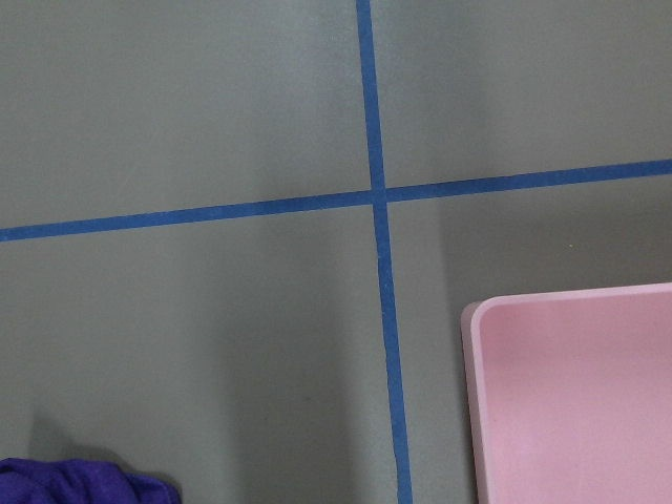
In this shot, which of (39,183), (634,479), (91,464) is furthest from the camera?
(39,183)

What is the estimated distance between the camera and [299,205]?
0.351 metres

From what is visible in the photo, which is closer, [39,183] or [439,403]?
[439,403]

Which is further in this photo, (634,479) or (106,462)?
(106,462)

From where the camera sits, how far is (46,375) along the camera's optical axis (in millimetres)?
366

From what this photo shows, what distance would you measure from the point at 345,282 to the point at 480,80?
0.171 m

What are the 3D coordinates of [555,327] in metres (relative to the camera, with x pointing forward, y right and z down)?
(0.324, 0.146, 0.051)

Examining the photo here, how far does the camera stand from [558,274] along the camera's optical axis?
32.9cm

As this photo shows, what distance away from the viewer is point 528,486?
32.1cm

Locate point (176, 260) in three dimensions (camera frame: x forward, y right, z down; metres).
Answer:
(0.359, -0.118, 0.008)

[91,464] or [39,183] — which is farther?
[39,183]

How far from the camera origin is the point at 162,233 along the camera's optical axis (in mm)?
361

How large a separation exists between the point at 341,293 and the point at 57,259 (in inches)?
8.62

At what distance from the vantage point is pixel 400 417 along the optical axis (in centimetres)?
33.7

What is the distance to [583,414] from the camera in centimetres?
32.0

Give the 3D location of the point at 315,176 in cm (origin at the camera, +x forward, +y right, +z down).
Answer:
(35.0, -1.6, -5.3)

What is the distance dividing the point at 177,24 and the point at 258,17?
6.2 cm

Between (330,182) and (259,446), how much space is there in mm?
196

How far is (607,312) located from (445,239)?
0.379 feet

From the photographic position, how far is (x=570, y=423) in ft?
1.052

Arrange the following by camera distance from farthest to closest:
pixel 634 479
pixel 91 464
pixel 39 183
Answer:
pixel 39 183 → pixel 91 464 → pixel 634 479

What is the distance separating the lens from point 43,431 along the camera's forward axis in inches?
14.37

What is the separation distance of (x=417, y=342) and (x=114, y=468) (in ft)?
0.770
